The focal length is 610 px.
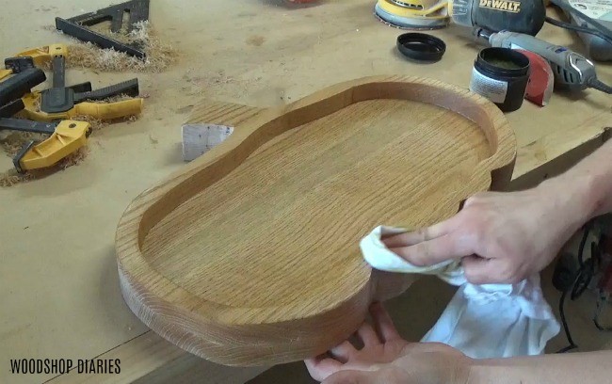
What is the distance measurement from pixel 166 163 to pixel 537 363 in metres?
0.50

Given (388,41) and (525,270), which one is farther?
(388,41)

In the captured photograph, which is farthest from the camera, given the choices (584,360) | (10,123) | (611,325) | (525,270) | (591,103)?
(611,325)

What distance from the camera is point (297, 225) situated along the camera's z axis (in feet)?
2.17

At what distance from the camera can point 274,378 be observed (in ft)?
3.68

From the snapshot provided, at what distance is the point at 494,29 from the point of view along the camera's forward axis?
3.67 ft

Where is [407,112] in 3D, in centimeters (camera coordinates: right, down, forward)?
(14, -11, 85)

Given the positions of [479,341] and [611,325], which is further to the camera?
[611,325]

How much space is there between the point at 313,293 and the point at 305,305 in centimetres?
3

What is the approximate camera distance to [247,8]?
3.99ft

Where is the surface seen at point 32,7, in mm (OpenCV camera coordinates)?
(-519, -351, 1158)

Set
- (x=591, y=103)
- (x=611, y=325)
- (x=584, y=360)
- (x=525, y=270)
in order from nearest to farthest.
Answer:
(x=584, y=360), (x=525, y=270), (x=591, y=103), (x=611, y=325)

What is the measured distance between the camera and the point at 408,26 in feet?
3.88

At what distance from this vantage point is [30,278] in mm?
627

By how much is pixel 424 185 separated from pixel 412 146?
3.1 inches

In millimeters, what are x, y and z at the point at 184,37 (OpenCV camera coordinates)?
(-218, -277, 1094)

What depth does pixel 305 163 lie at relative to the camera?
0.75 metres

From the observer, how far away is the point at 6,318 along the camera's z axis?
586mm

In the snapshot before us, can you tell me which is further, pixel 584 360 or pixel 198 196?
pixel 198 196

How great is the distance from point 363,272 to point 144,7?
78cm

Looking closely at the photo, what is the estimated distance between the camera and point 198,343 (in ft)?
1.80

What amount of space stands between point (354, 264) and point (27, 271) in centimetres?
34

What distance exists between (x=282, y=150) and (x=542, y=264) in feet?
1.08
